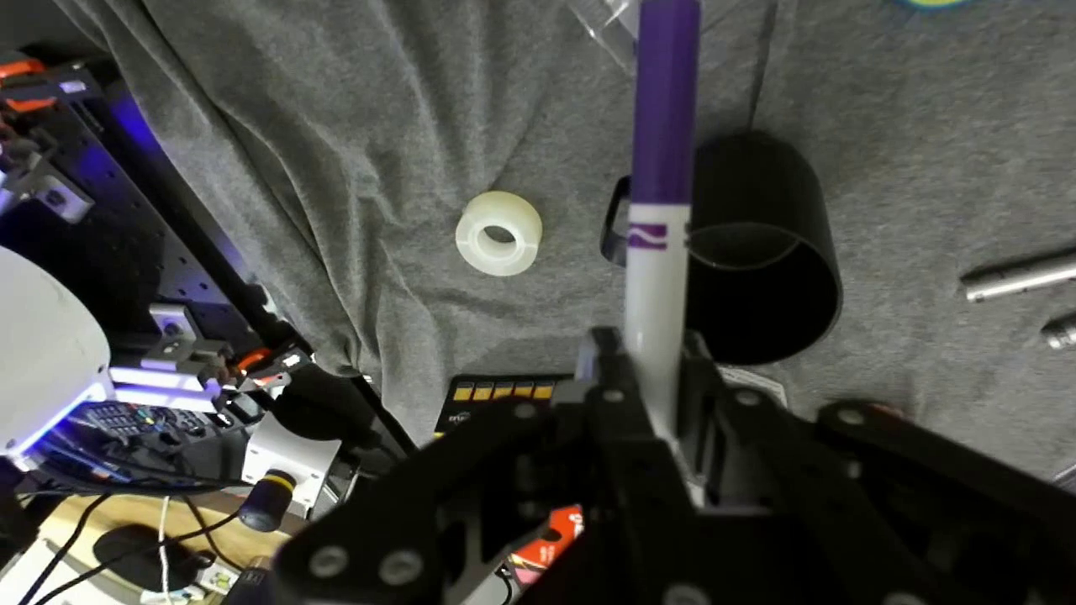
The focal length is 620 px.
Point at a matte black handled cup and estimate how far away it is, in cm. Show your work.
Location: (763, 278)
Opposite edges: (761, 363), (771, 137)
Size in pixels = √((771 - 761)² + (363 - 137)²) = 226 px
True size ≈ 12.0 cm
Depth = focal length × true size / size in pixels = 620 × 12.0 / 226 = 32.9 cm
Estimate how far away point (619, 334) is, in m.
0.162
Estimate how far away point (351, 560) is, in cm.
8.2
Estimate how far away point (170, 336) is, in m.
0.520
